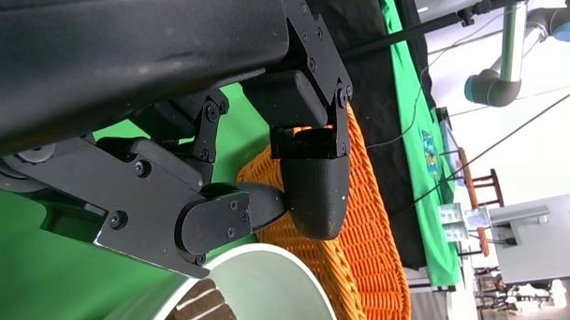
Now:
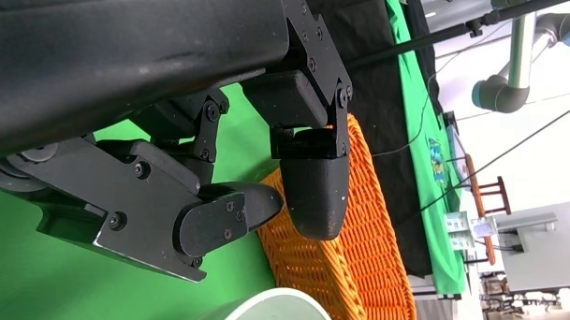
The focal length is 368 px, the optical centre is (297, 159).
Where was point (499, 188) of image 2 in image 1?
[492, 180]
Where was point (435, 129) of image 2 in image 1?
[428, 121]
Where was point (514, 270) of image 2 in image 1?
[508, 262]
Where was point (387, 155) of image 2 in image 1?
[381, 147]
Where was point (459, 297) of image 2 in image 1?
[453, 288]
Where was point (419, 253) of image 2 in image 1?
[413, 244]
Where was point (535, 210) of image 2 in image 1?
[528, 203]
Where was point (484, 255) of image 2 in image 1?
[478, 248]
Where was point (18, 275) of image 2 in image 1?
out of view
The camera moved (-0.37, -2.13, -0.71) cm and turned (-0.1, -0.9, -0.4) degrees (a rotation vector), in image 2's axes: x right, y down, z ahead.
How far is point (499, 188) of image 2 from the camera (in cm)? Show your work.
In image 1: (492, 180)
Lens distortion: small
With the camera's turn undone = (492, 180) rotated by (0.1, 0.9, 0.4) degrees = (499, 181)
Shift in y = 181 - 188 = -7 px, too small to triangulate
Depth ≈ 120.9 cm
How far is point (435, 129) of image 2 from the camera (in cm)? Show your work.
In image 1: (428, 121)
Lens distortion: small
With the camera's turn undone = (428, 121) rotated by (0.1, 0.9, 0.4) degrees = (435, 121)
Shift in y = 121 - 129 = -8 px, too small to triangulate
Depth ≈ 111.2 cm
